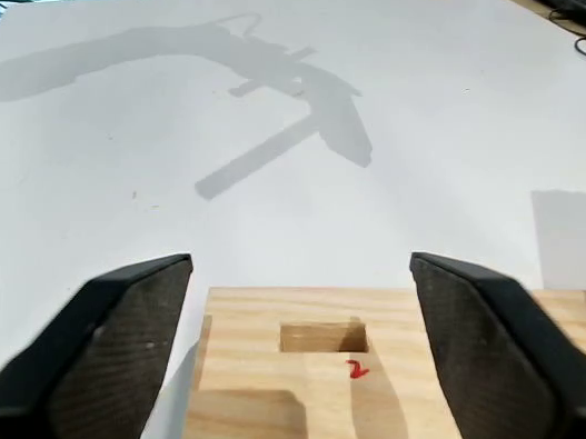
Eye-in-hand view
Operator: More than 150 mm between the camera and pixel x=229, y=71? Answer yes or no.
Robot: Yes.
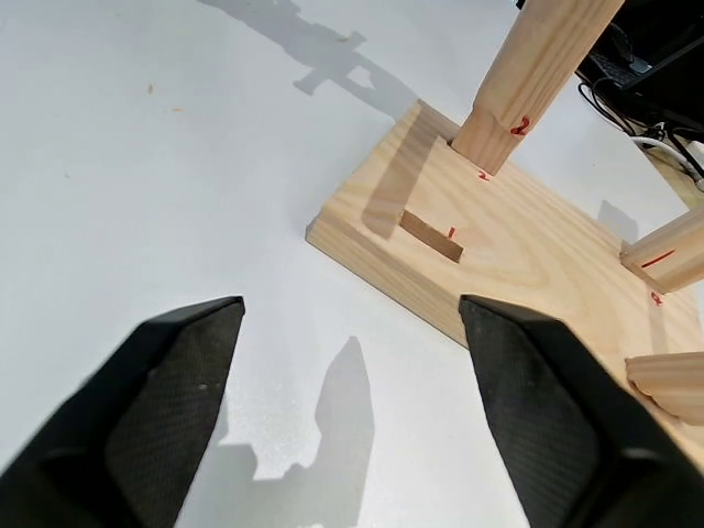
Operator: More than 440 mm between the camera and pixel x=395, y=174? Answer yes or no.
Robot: No.
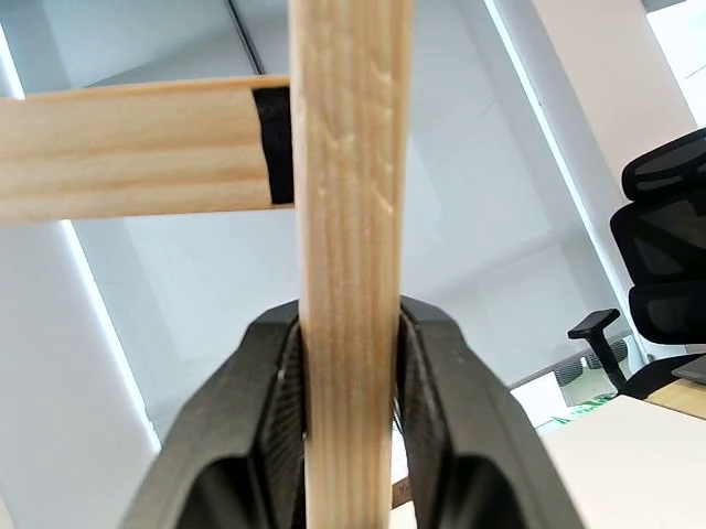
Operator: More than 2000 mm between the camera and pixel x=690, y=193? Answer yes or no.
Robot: No.
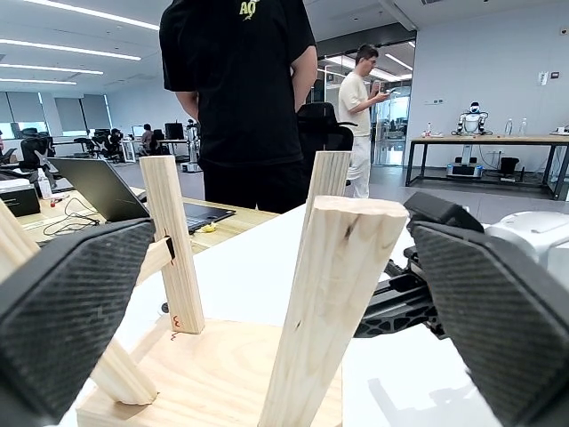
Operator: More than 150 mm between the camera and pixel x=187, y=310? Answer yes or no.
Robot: Yes.
